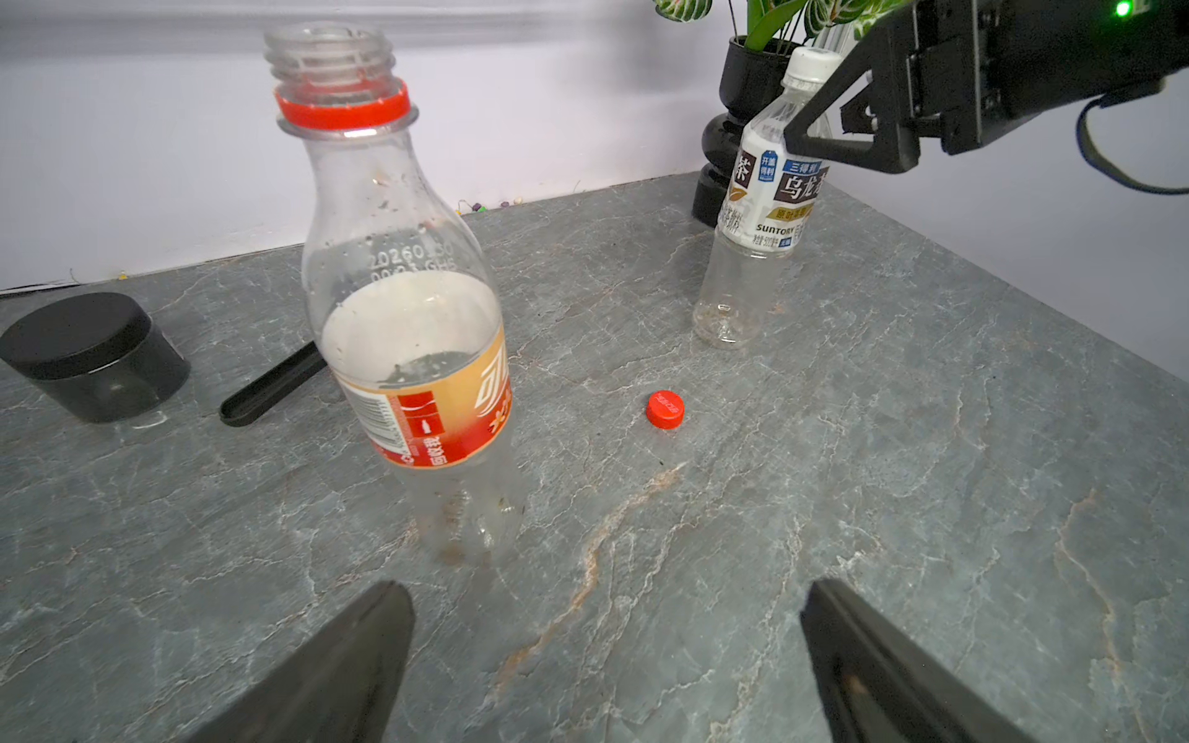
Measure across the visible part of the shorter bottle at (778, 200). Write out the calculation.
True span ≈ 6.2 cm
Opposite edges: (729, 186), (811, 210)
Apparent span = √((811 - 729)² + (210 - 186)²) = 85 px
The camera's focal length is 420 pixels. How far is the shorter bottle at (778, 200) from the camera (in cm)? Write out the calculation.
Distance from the camera = focal length · true span / apparent span = 420 · 6.2 / 85 = 30.6 cm
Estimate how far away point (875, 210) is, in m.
0.611
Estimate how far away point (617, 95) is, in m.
0.571
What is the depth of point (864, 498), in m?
0.298
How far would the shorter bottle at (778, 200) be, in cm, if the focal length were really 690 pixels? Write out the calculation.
Distance from the camera = focal length · true span / apparent span = 690 · 6.2 / 85 = 50.3 cm
